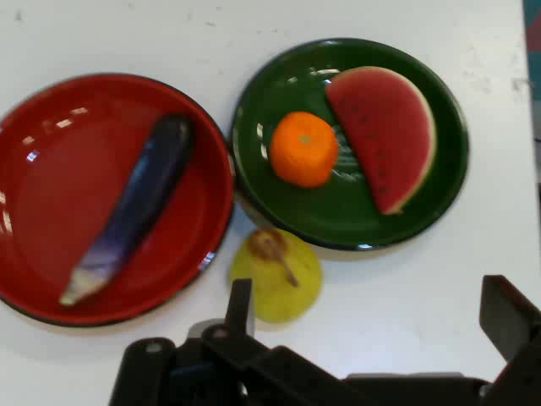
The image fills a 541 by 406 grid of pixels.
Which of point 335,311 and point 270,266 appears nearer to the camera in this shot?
point 270,266

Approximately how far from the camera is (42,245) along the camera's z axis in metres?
0.470

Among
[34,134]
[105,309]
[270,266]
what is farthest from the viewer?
[34,134]

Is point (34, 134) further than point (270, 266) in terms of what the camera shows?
Yes

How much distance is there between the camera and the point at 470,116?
514 mm

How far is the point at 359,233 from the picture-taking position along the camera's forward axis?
46.4 cm

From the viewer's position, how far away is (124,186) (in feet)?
1.530

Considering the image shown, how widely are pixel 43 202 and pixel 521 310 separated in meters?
0.446

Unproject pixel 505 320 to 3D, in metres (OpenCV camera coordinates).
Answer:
(0.068, 0.035, 0.151)

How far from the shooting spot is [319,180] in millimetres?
469

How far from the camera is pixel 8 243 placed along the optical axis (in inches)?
18.35

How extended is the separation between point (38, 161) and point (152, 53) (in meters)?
0.161

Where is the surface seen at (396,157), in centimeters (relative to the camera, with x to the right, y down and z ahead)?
(11.5, -4.1, 46.9)

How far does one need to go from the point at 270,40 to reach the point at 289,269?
0.920 feet

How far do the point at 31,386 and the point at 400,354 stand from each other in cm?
30.7

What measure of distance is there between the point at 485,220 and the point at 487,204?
16mm

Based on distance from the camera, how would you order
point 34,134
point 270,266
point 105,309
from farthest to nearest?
point 34,134
point 105,309
point 270,266

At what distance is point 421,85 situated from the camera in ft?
1.635

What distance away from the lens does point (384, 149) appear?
0.475 meters

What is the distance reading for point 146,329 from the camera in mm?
442

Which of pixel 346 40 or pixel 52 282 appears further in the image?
pixel 346 40

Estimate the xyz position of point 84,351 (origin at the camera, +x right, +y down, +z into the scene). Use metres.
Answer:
(-0.157, 0.126, 0.436)

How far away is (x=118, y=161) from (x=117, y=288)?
12.5cm
